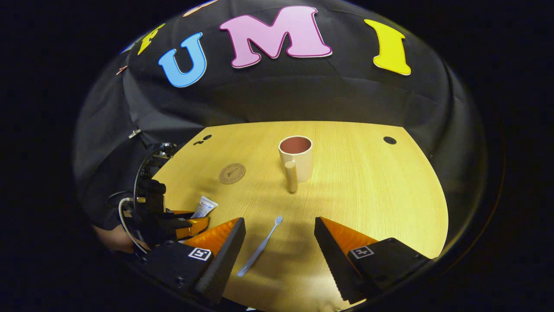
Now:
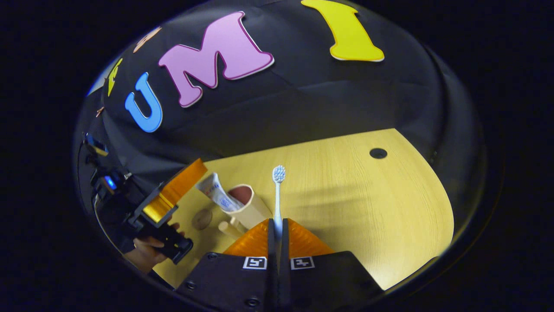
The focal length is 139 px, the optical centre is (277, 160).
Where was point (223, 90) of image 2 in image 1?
[281, 62]
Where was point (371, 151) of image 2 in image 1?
[384, 138]
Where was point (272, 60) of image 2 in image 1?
[330, 52]
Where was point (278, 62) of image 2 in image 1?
[334, 55]
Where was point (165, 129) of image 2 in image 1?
[202, 85]
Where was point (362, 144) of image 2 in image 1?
[378, 131]
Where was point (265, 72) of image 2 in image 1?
[322, 59]
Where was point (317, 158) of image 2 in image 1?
[343, 134]
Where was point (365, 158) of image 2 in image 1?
[380, 141]
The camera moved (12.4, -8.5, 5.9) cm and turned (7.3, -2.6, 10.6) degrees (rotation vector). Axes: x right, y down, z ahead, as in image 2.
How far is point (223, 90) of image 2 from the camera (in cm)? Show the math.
In image 1: (281, 62)
Lens distortion: too large to triangulate
Estimated depth ≈ 34.3 cm
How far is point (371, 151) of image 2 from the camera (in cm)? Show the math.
In image 1: (384, 138)
Lens distortion: too large to triangulate
Estimated depth ≈ 33.1 cm
